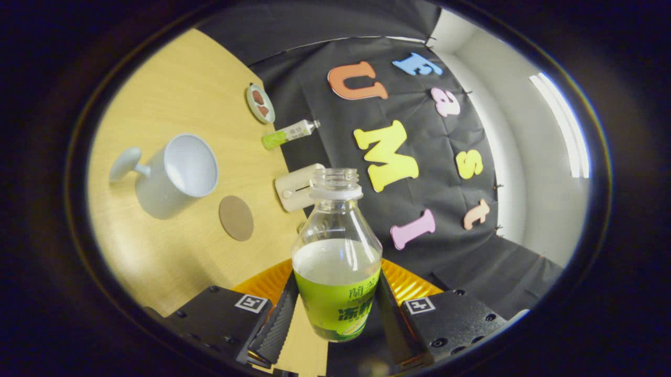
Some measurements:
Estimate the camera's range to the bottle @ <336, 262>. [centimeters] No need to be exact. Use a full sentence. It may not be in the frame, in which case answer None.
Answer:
The distance between the lens and the bottle @ <336, 262> is 9cm.
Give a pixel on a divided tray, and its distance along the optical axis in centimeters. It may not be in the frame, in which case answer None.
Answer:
None
